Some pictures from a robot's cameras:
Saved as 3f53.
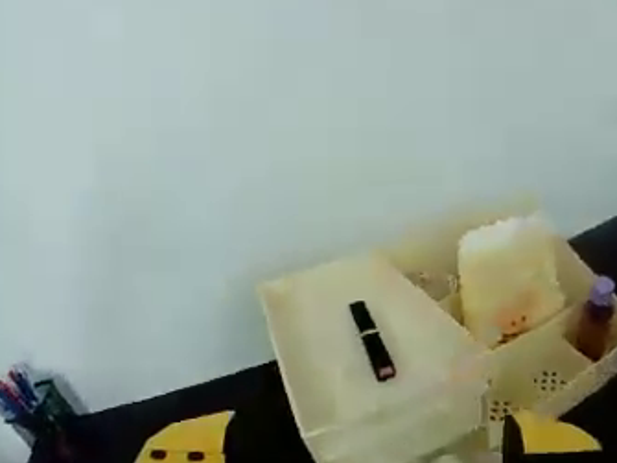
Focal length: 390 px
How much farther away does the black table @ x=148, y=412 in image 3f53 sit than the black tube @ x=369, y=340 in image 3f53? Roughly 17.5 centimeters.
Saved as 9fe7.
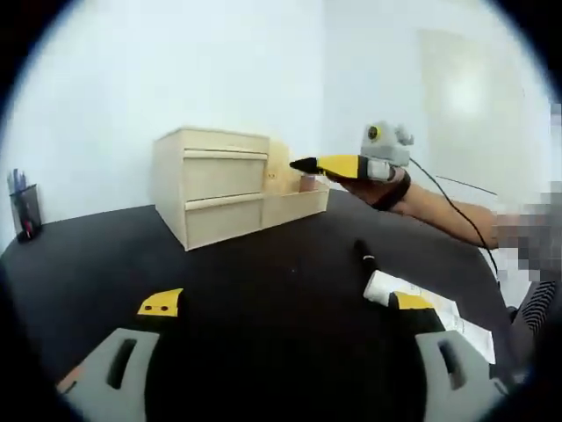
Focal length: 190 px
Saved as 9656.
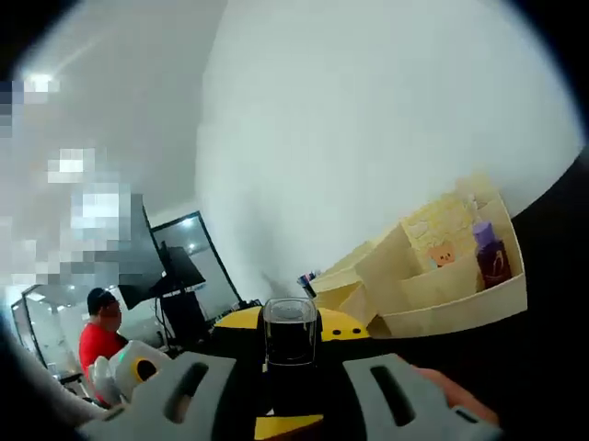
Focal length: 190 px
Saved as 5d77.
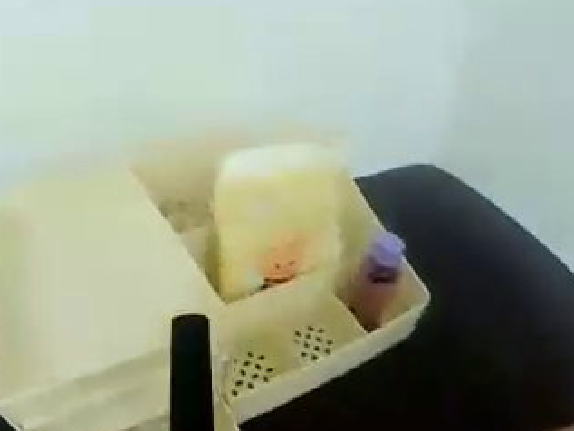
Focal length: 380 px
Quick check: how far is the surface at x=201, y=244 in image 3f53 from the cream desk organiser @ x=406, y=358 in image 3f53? Roughly 27.3 centimeters.
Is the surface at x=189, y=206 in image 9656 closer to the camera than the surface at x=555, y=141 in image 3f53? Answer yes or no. No.
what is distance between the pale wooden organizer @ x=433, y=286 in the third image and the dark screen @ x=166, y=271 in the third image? Roughly 71.6 centimeters.
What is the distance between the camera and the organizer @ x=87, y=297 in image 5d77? Roughly 20.4 centimeters.
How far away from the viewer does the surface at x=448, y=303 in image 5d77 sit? Roughly 42.7 centimeters.
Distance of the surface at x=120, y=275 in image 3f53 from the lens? Roughly 42.7 centimeters.
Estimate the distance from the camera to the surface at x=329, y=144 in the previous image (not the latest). Roughly 54.2 centimeters.
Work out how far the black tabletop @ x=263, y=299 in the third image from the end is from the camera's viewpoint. Roughly 14.5 centimeters.
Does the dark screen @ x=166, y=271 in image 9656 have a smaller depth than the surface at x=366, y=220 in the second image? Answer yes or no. No.
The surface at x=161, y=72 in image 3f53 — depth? Roughly 36.8 centimeters.
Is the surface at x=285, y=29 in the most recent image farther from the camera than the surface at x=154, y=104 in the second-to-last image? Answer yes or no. No.
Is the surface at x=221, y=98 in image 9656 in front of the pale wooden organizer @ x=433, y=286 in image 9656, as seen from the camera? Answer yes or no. No.
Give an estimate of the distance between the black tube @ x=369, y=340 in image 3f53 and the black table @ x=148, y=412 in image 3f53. Roughly 36.1 centimeters.
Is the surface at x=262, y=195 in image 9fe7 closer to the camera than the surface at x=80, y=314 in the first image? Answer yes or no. Yes.
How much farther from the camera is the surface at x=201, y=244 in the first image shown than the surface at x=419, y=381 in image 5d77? 10.5 centimeters.
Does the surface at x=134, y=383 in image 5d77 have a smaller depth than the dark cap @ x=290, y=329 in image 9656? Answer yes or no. No.
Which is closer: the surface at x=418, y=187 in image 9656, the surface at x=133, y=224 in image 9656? The surface at x=418, y=187 in image 9656.
